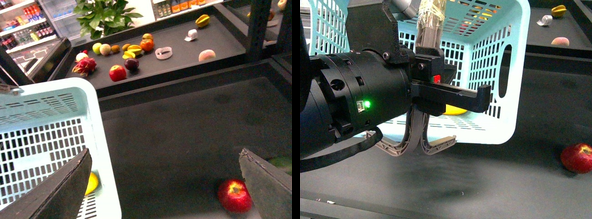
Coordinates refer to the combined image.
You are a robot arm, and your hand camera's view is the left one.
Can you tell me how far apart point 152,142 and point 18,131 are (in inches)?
16.02

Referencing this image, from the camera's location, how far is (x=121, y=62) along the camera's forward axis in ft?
3.871

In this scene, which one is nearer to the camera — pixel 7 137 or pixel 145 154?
pixel 7 137

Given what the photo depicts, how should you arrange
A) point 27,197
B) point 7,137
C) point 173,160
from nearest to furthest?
point 27,197
point 7,137
point 173,160

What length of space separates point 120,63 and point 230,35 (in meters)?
0.682

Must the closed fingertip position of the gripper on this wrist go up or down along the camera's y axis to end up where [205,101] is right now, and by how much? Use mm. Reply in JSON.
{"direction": "up", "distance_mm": 62}

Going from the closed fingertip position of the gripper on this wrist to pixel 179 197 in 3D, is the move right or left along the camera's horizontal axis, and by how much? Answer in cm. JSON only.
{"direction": "right", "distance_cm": 8.7}

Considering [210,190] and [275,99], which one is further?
[275,99]

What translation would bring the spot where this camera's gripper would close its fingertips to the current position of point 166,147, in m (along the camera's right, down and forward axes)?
(0.062, 0.102, 0.531)

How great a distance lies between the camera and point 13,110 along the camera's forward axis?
1.174ft

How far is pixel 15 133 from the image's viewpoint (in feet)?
1.516

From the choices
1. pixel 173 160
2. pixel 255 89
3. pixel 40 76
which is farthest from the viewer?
pixel 40 76

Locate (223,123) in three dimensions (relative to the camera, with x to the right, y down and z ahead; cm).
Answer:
(27.4, 4.1, 63.9)

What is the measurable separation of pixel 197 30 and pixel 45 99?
115.9 centimetres

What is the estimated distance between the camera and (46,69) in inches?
46.75

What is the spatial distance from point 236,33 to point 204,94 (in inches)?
20.24

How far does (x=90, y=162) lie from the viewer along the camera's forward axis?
101 millimetres

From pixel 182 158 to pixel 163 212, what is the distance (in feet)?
0.566

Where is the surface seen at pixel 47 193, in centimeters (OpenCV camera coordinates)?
(-3.6, 3.0, 6.5)

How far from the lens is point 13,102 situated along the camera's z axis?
321 millimetres

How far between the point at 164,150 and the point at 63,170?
56.5cm

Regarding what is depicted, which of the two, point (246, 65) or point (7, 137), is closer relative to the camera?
point (7, 137)

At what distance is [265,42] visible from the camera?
80.1cm

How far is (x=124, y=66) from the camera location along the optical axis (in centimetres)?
112.6

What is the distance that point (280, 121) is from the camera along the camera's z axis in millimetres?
586

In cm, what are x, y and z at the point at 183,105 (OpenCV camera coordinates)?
(15.4, -2.5, 74.7)

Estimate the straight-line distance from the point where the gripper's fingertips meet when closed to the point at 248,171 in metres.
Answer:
0.045
